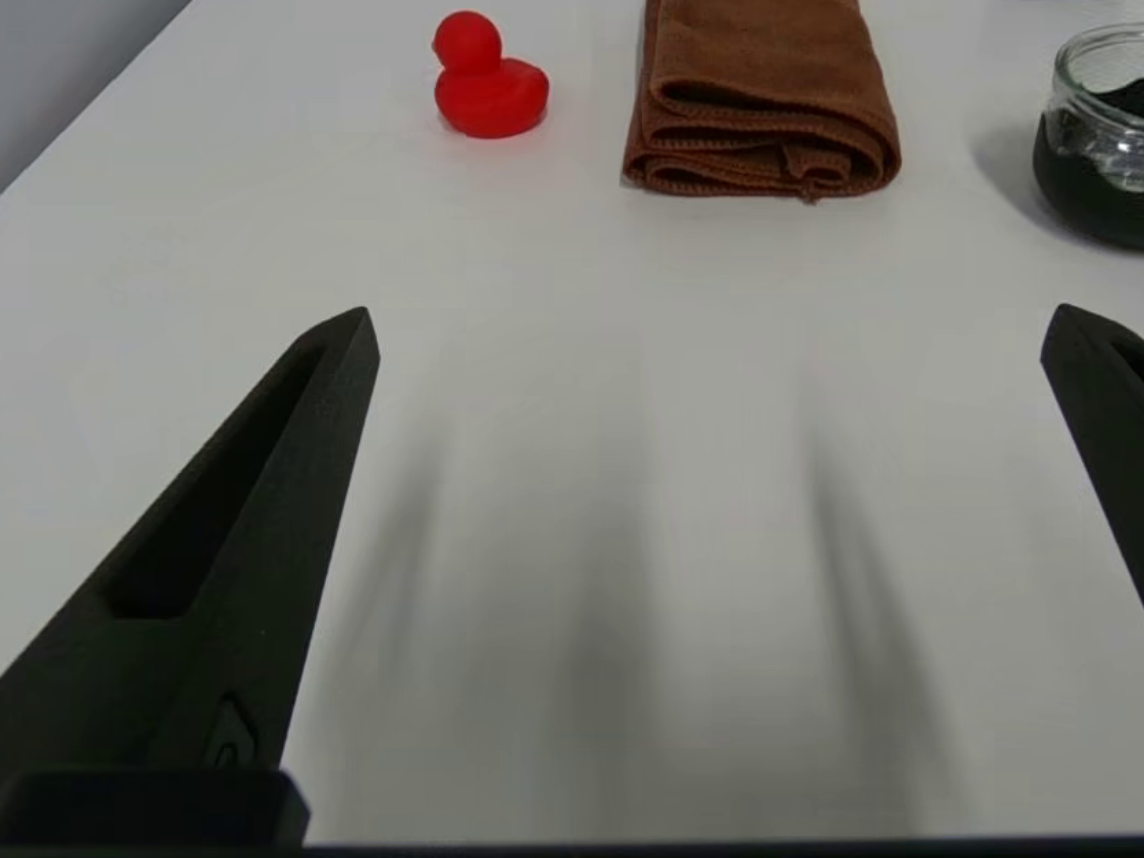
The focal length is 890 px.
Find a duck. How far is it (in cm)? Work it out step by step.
Location: (490, 79)
Opposite edges: (433, 37), (529, 130)
Size in pixels = √((529 − 433)² + (130 − 37)²) = 134 px
Physical size ≈ 5.1 cm
Distance from the camera = focal length × physical size / size in pixels = 890 × 5.1 / 134 = 33.9 cm
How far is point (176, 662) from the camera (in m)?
0.069
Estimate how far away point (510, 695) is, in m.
0.188
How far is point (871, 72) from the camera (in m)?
0.340
